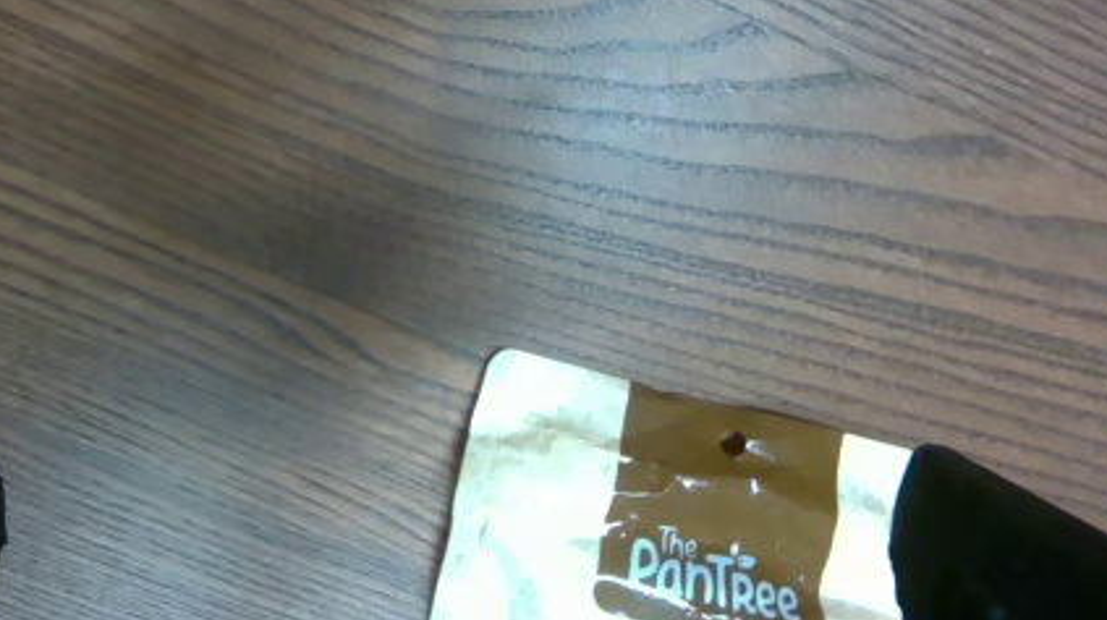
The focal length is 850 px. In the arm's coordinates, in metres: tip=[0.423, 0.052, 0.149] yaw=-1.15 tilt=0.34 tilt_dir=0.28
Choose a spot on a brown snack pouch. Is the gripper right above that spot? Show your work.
Brown snack pouch: pixel (673, 519)
Spot straight below the gripper: (405, 243)
Offset right in the image ≈ 0.085 m
Offset up in the image ≈ -0.087 m
Image right, in the arm's axes = (cos(yaw), sin(yaw)) = (cos(-1.15), sin(-1.15)) = (0.408, -0.913)
Image up, in the arm's axes = (-sin(yaw), cos(yaw)) = (0.913, 0.408)
Move = offset right · image right + offset up · image up = 0.085 · (0.408, -0.913) + (-0.087) · (0.913, 0.408) = (-0.045, -0.113) m
New position = tip + move = (0.423, 0.052) + (-0.045, -0.113) = (0.378, -0.061) m
Length of the move = √((-0.045)² + (-0.113)²) = 0.122 m
Lined up (within 0.02 m)? 0.122 ≥ 0.02, so no
